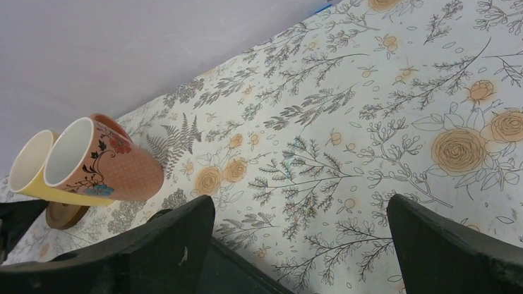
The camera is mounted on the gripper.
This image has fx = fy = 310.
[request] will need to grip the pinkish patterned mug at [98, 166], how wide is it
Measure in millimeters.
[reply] Best guess: 73 millimeters.
